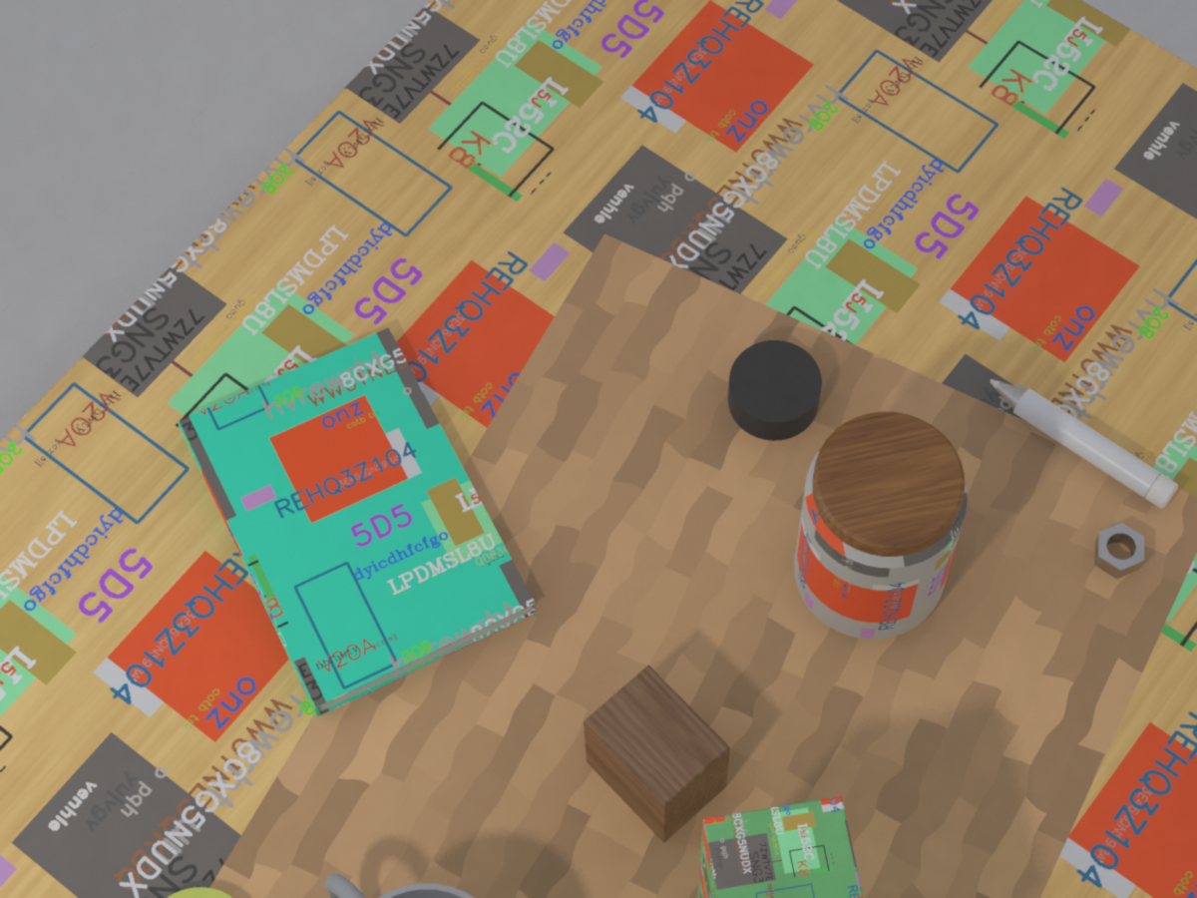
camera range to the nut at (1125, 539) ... 4 ft
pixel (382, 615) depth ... 4 ft
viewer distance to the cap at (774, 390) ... 5 ft
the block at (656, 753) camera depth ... 4 ft
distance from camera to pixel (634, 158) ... 5 ft
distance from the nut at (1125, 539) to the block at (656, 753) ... 1 ft
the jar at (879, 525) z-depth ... 4 ft
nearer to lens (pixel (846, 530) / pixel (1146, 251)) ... pixel (846, 530)
